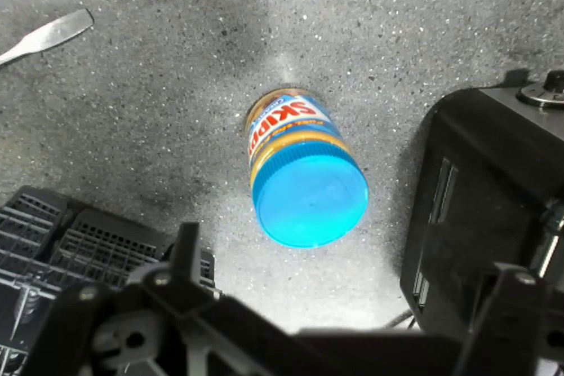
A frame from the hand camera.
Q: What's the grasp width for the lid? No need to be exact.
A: 7 cm.
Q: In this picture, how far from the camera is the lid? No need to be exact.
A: 25 cm.
